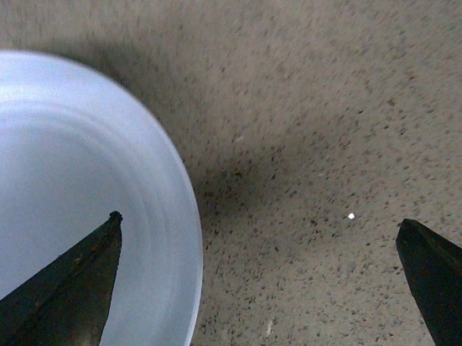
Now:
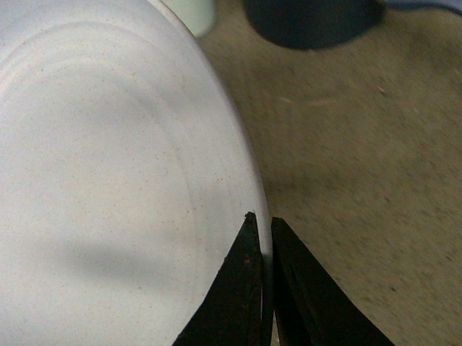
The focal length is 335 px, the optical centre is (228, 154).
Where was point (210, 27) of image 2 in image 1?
out of view
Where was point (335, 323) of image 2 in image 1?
on the gripper
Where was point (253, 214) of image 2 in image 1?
on the gripper
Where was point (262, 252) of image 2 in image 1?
on the gripper
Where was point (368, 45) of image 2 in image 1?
out of view
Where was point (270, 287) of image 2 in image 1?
on the gripper
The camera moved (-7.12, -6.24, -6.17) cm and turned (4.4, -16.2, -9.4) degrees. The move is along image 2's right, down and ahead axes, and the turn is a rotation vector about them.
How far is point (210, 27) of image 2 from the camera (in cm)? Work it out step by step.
Same point in image 1: out of view, so can't triangulate
Depth by eye: about 37.8 cm
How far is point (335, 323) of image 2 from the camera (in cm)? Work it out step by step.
Same point in image 1: it moves with the camera, so can't triangulate
Depth by eye: about 6.2 cm
